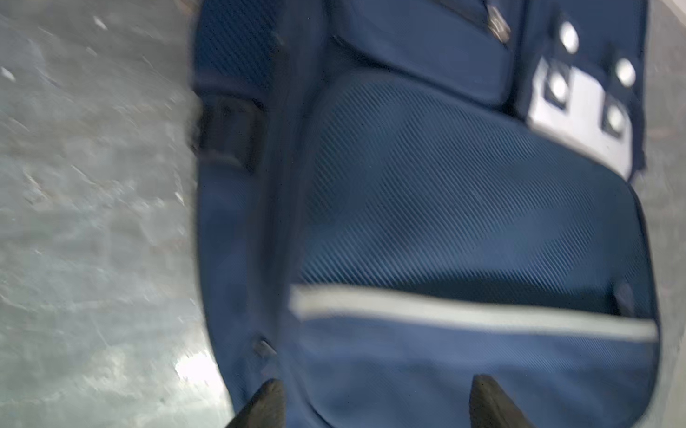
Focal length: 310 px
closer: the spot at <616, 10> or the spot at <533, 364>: the spot at <533, 364>
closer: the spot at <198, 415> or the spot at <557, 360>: the spot at <557, 360>
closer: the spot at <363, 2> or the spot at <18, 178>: the spot at <363, 2>
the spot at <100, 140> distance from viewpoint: 0.213 metres
